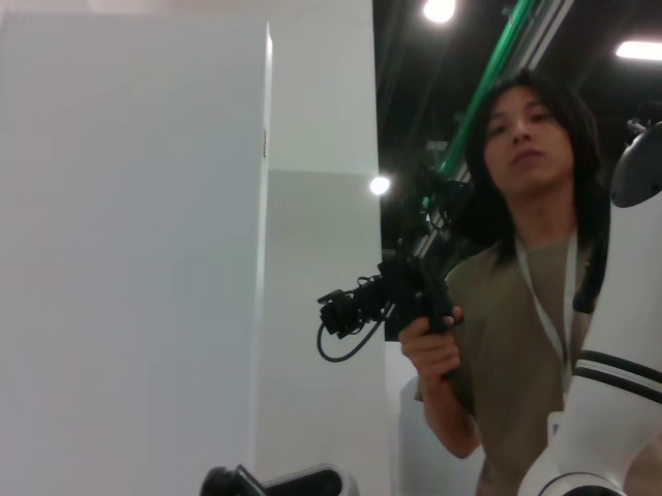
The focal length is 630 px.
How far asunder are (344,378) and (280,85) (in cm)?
104.7

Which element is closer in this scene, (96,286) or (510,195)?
(96,286)

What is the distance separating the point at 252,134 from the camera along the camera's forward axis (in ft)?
2.88

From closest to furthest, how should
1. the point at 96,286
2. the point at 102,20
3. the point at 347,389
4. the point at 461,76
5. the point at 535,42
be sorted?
1. the point at 96,286
2. the point at 102,20
3. the point at 347,389
4. the point at 535,42
5. the point at 461,76

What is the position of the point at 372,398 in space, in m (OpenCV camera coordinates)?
(0.133, 0.404, 1.724)

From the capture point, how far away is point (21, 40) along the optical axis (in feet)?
2.96

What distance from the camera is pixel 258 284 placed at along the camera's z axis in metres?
0.80

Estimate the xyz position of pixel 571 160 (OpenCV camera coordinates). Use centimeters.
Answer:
(38.3, -14.0, 98.3)

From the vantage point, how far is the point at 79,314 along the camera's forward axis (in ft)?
2.48

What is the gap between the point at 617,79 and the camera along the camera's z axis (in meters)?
3.63

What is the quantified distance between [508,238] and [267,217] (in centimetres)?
99.8

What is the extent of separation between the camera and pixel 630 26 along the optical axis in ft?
10.63

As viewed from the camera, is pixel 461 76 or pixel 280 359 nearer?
pixel 280 359

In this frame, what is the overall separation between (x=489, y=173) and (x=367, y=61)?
132.7 cm

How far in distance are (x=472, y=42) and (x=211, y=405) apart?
3.65 metres

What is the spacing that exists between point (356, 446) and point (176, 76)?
1.12m

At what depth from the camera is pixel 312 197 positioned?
198.0 cm

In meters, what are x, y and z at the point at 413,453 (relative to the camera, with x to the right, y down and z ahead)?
(0.272, 0.620, 1.938)

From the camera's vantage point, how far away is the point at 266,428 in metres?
1.66

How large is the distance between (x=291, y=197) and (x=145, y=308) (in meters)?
1.24

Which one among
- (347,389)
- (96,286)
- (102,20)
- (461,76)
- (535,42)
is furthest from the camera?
(461,76)

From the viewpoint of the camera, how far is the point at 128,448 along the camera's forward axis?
701mm

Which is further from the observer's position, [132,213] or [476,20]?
[476,20]
